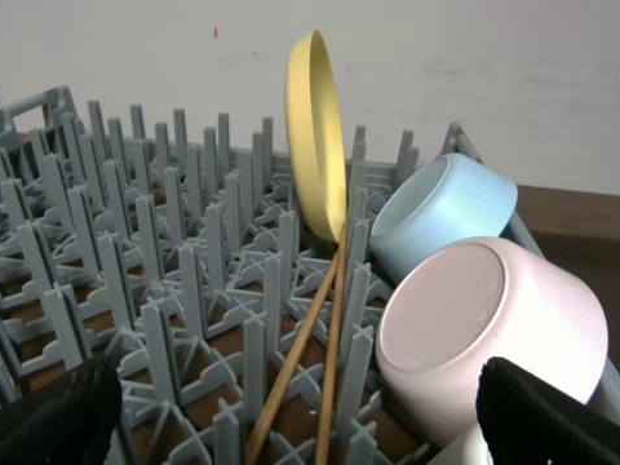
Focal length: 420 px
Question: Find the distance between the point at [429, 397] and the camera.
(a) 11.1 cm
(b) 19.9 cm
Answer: b

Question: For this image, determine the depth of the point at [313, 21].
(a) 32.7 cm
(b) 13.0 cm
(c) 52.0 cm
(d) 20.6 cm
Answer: c

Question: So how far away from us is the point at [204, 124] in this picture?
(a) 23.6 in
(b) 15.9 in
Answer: a

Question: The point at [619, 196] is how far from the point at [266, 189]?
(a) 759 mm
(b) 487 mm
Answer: b

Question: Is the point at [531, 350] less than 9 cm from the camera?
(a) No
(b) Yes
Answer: a

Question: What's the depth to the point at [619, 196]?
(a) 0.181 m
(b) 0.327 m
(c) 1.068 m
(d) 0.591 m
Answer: d

